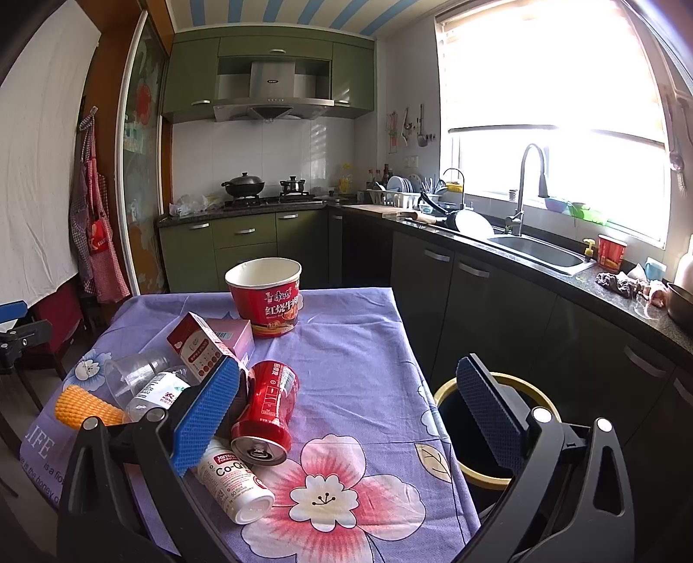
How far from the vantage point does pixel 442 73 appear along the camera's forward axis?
4.152 ft

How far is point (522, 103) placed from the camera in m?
0.906

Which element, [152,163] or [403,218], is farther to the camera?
[152,163]

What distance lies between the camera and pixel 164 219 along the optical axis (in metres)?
1.533

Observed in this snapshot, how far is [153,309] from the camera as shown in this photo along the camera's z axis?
49.5cm

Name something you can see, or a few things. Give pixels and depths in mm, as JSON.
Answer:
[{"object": "bin", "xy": [446, 392], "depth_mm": 383}, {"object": "red can", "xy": [267, 412], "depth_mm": 216}, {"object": "white bottle", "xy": [234, 487], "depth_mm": 152}]

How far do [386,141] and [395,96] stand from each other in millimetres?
413

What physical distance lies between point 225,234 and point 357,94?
1.552 metres

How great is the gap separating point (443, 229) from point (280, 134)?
70.96 inches

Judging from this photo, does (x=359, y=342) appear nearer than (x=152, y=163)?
Yes

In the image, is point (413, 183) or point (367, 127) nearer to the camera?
point (413, 183)

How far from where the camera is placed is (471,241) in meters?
0.811

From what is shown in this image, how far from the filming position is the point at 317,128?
7.022 ft

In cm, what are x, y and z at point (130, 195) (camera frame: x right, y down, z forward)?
(-115.9, -49.3, 104.2)

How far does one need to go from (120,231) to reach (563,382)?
180.4 centimetres

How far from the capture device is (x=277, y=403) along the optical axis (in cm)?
23.1

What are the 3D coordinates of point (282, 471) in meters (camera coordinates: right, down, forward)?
(-0.062, 0.185, 0.214)

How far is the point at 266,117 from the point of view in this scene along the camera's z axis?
179.9 cm
